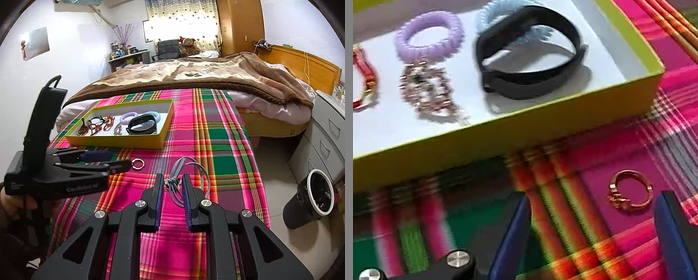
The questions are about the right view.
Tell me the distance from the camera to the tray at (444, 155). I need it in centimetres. around 14.0 cm
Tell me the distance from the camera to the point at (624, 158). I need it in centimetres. around 15.1 cm
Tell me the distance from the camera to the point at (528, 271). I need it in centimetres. around 12.5 cm
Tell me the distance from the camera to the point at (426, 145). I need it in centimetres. around 12.9 cm
